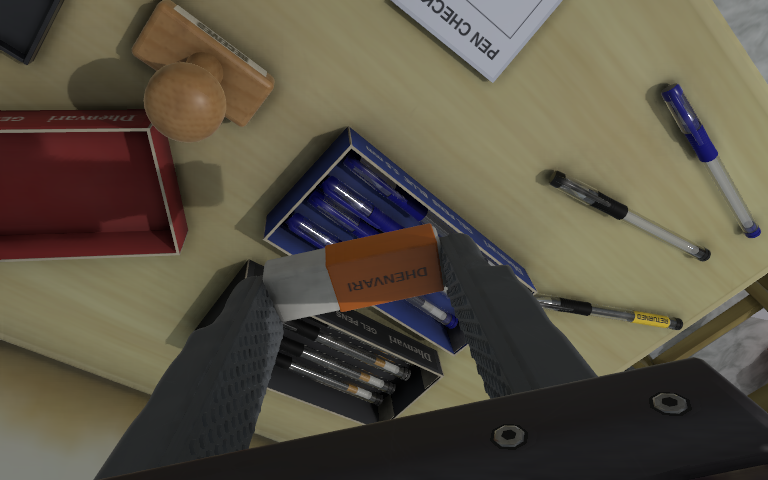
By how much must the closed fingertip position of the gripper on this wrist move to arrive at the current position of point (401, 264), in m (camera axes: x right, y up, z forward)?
(0.015, 0.008, -0.010)

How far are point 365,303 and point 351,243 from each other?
0.88 inches

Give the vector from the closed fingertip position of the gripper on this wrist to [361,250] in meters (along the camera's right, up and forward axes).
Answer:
(0.001, 0.013, -0.011)

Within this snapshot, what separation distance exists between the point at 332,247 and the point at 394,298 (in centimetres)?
2.9

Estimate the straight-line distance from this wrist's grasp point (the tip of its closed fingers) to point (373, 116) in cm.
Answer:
13.6

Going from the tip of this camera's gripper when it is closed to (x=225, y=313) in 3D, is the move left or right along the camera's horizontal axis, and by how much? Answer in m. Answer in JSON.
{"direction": "left", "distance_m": 0.039}

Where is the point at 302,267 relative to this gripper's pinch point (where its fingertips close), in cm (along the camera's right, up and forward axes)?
(-1.9, 0.7, -1.2)

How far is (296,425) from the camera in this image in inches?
17.39

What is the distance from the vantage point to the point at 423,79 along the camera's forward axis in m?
0.280

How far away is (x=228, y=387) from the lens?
124 millimetres

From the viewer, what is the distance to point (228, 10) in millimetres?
249

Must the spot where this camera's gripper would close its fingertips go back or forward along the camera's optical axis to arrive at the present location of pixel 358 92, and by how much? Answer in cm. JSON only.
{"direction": "forward", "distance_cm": 9.5}

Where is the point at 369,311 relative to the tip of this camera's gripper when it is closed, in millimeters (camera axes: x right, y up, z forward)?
(-2, -36, 190)

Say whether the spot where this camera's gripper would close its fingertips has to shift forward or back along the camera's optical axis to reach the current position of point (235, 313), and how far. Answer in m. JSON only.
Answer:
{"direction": "back", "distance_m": 0.034}

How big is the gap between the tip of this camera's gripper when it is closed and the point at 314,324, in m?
0.199

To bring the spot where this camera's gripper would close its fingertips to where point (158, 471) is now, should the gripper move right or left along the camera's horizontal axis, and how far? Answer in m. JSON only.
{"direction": "left", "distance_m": 0.023}

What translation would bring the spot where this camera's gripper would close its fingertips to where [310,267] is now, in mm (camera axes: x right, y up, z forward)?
(-16, 7, -12)

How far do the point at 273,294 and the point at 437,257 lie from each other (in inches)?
2.28

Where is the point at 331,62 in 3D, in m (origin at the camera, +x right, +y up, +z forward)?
(-0.028, 0.094, 0.269)

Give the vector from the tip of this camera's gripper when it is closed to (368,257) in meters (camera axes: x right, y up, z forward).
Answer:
(0.004, 0.011, -0.014)
